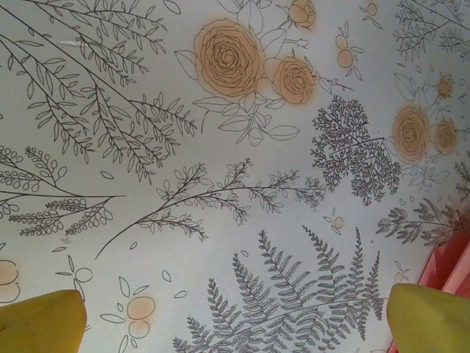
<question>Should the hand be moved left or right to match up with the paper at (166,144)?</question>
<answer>left</answer>
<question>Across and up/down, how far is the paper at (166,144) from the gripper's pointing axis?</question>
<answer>32mm to the left, 28mm up</answer>
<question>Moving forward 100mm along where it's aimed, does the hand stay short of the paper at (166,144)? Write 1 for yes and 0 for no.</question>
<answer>0</answer>
